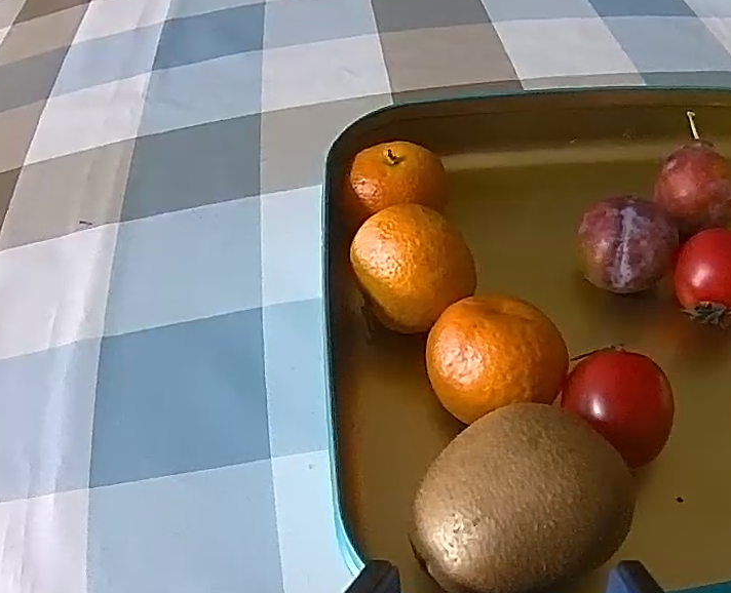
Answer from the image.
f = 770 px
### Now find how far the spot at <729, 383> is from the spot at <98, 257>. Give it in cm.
My estimate is 25.6 cm.

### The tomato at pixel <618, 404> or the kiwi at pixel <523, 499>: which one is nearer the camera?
The kiwi is in front.

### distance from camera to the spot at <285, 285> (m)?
Roughly 0.292 m from the viewpoint.

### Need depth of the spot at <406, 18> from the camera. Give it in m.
Around 0.426 m.

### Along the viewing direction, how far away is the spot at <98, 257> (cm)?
Depth: 31.6 cm.

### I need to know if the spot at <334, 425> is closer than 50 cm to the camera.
yep

